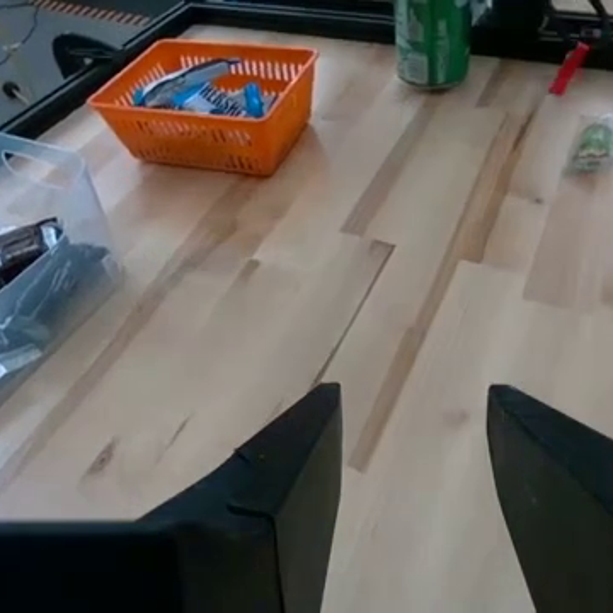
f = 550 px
In the gripper's forward direction, the gap from the tips to the orange basket near [206, 104] measures 13.7 inches.
The lateral move that lines the hand up with the orange basket near [206, 104] is 5.2 inches left.
